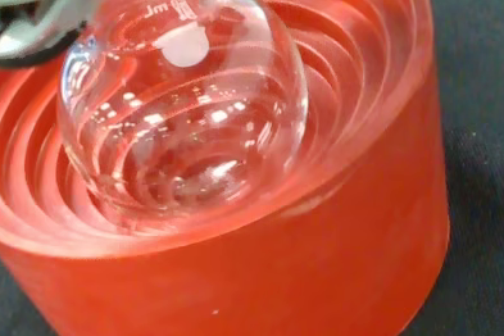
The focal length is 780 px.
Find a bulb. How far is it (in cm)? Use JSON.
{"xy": [184, 94], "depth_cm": 14.8}
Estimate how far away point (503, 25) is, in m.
0.199
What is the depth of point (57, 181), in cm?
16.5
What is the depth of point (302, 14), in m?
0.165
